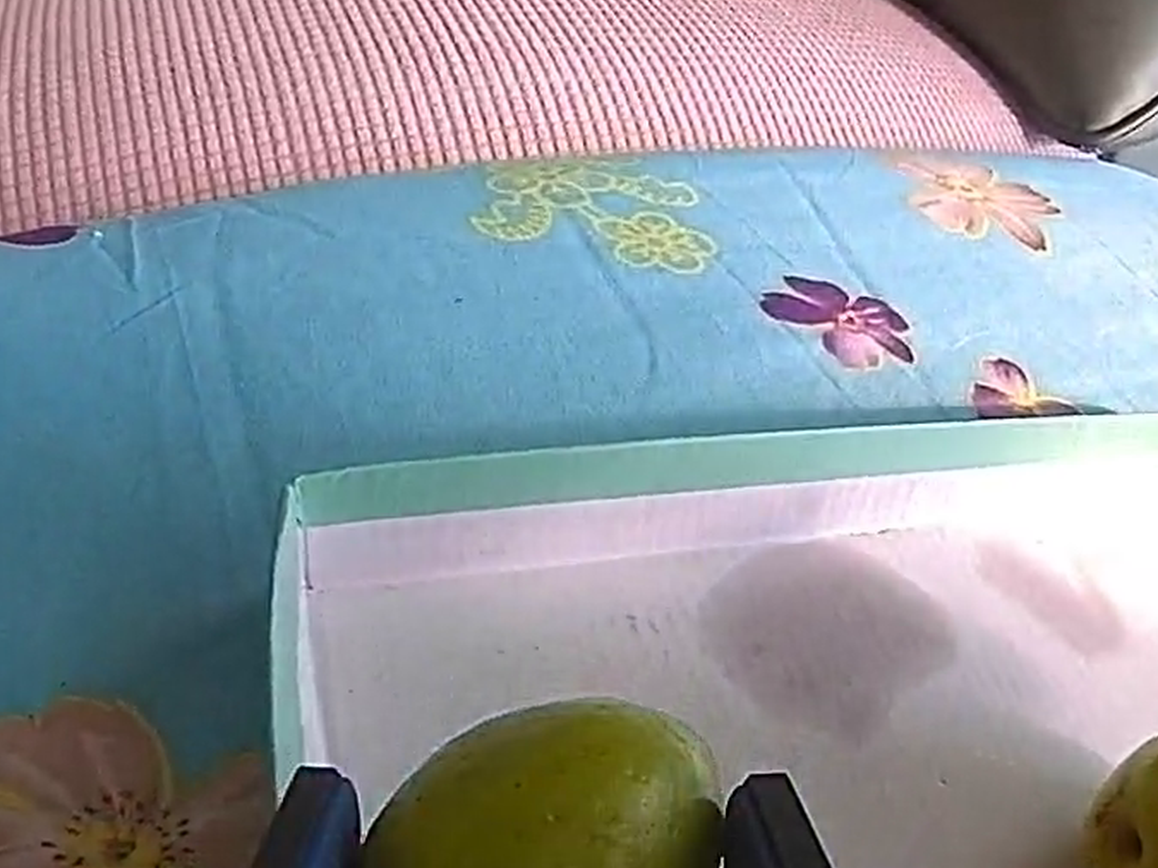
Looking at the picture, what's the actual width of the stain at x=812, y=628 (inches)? 1.8 inches
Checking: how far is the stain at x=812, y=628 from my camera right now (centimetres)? 22.2 centimetres
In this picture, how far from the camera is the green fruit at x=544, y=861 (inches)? 4.2 inches
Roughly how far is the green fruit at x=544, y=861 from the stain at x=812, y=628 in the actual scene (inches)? 5.1 inches
